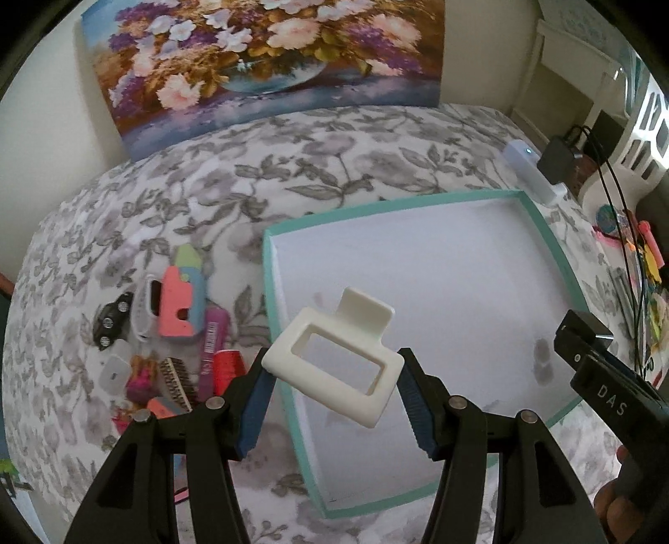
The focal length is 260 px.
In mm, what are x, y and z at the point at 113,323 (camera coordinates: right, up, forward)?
(-216, -36, 182)

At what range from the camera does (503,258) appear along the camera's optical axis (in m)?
0.217

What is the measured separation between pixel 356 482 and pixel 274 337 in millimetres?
125

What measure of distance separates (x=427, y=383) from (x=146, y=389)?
8.18 inches

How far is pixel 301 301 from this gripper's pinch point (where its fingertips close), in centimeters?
8.5

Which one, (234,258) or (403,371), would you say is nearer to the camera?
(403,371)

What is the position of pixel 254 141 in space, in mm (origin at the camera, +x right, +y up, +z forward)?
(-114, 210, 315)

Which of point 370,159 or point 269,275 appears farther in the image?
point 370,159

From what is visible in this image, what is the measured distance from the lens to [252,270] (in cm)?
22.6

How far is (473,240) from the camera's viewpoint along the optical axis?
226mm

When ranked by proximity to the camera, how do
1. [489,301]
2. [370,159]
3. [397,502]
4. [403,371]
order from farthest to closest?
[370,159]
[489,301]
[397,502]
[403,371]

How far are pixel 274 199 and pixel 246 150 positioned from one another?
0.394 feet

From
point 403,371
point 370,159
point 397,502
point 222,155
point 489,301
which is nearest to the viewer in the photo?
point 403,371

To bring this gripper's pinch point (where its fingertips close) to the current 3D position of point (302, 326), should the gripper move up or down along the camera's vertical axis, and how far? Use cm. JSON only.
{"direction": "up", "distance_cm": 1.9}

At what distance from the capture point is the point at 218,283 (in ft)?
0.728

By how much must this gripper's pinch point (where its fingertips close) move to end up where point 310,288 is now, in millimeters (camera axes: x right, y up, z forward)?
(-19, 34, 82)

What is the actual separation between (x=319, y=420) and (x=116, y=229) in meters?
0.368

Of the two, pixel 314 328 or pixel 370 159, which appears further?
pixel 370 159

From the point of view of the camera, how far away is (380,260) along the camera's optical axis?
0.220m

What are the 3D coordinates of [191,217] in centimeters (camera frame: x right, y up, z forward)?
(-16.5, 8.1, 25.9)

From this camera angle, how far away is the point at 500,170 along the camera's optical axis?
27.6cm

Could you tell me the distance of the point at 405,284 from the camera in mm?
210

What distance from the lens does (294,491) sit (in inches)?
5.81

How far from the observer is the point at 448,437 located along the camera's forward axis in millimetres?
61

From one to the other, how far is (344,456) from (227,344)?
0.421 ft

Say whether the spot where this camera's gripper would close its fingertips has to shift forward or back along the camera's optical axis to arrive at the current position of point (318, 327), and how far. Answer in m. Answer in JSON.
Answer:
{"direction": "back", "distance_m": 0.024}

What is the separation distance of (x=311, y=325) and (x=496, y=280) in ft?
0.636
